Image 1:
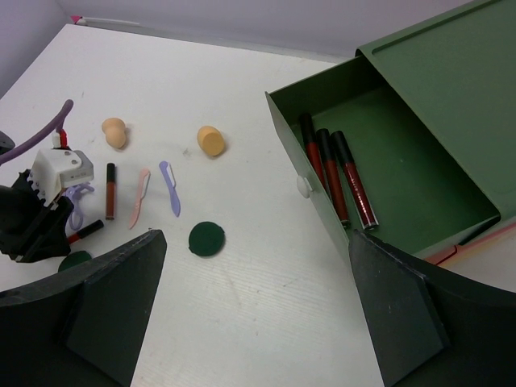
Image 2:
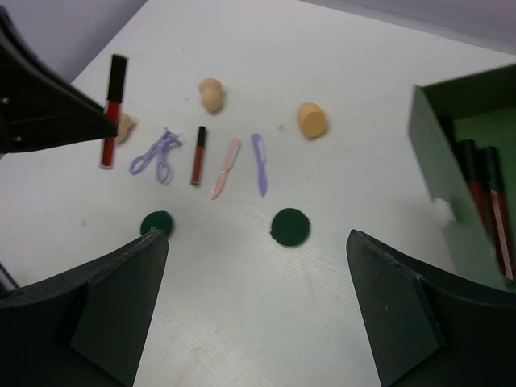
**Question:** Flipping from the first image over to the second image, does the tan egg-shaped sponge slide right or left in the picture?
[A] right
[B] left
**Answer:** [A]

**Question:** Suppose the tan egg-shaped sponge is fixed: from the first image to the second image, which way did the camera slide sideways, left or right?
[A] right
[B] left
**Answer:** [B]

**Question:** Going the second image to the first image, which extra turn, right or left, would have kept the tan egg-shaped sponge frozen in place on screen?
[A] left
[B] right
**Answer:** [A]

